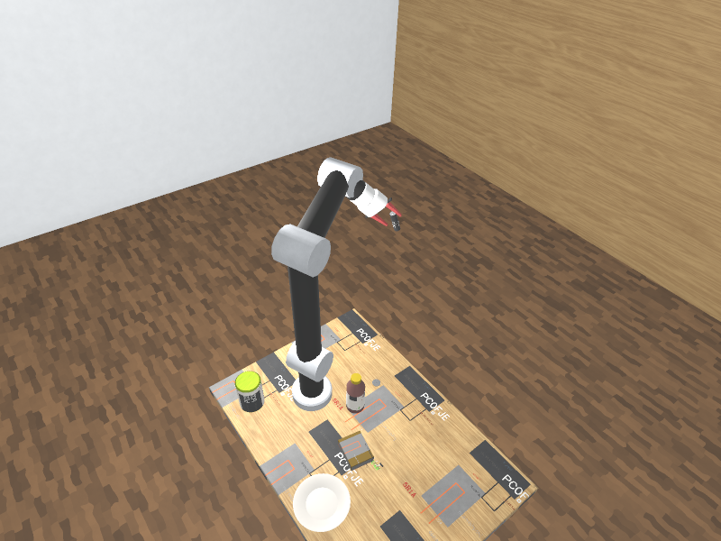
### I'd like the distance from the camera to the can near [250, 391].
Around 1.41 metres.

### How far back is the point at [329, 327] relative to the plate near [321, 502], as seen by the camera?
Around 0.44 metres.

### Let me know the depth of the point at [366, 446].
Around 1.38 metres.

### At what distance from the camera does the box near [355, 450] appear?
Around 1.37 metres.

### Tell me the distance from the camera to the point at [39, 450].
Around 2.16 metres.

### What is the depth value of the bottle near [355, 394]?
Around 1.42 metres.

